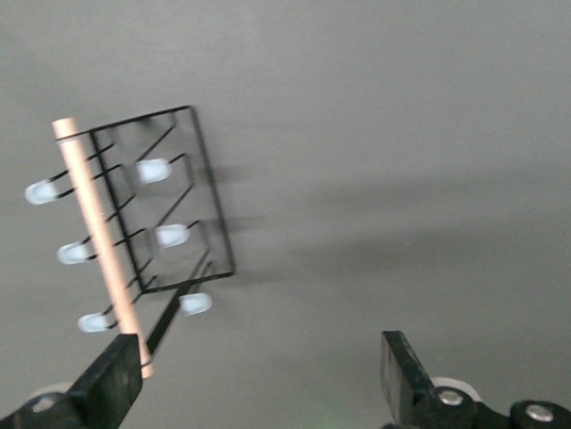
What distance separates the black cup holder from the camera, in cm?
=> 51.7 centimetres
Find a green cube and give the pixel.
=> I can't spot any green cube.
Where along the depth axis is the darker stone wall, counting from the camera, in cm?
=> I don't see the darker stone wall anywhere in the frame.
